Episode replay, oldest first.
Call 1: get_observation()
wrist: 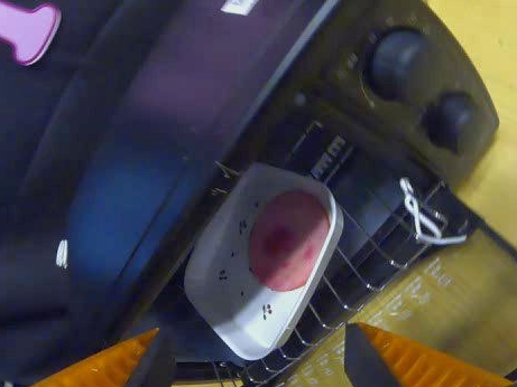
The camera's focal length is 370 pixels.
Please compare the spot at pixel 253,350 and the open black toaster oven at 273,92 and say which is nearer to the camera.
The open black toaster oven at 273,92.
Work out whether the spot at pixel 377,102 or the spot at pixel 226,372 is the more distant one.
The spot at pixel 226,372.
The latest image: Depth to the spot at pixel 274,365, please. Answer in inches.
9.8 inches.
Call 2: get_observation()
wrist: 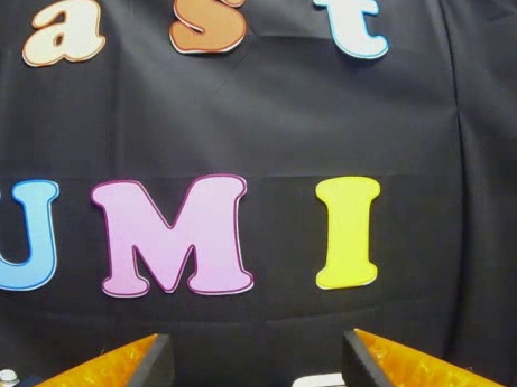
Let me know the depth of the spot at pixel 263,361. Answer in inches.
32.3 inches.
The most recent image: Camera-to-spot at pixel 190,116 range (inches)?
33.1 inches.
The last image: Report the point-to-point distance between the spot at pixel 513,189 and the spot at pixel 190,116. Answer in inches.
33.7 inches.
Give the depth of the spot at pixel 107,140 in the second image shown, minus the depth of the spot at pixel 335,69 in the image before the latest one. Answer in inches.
27.0 inches.
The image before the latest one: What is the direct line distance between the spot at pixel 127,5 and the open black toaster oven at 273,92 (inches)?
21.5 inches.
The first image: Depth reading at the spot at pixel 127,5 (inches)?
20.0 inches.
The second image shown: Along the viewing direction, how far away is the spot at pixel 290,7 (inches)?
34.9 inches.
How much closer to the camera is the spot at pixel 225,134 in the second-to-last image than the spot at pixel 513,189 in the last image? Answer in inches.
25.9 inches.
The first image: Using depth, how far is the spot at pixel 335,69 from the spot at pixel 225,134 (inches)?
2.0 inches.
